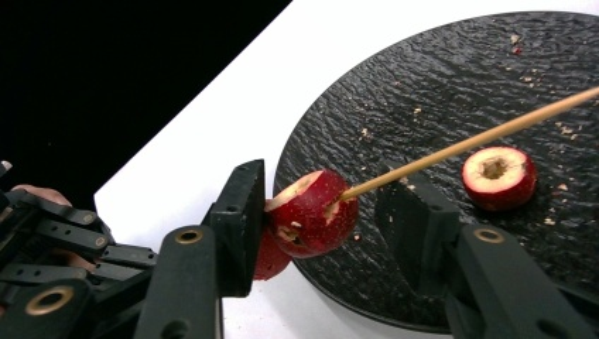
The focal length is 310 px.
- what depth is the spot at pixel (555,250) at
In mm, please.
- 115 millimeters
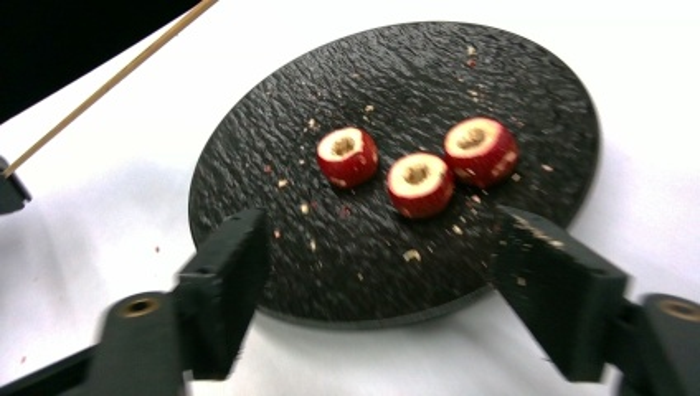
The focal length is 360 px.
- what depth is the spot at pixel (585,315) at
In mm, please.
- 67 millimeters
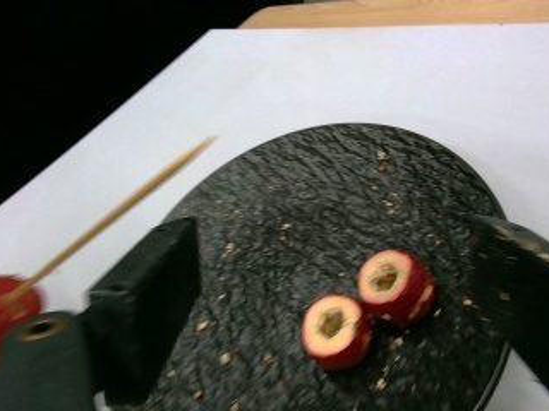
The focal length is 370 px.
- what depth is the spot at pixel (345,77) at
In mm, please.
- 314 millimeters
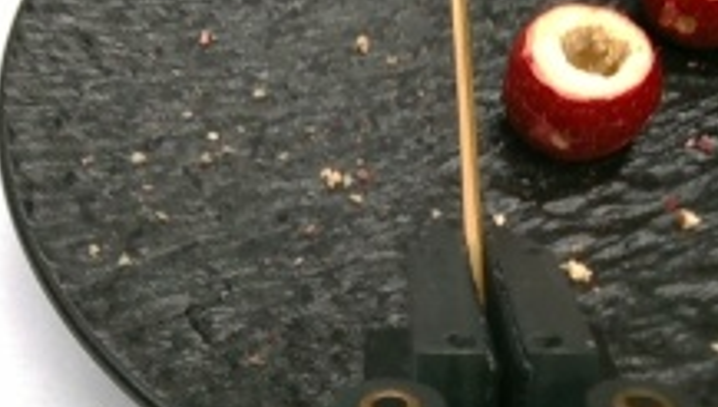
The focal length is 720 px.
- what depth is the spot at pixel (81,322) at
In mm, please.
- 113 millimeters
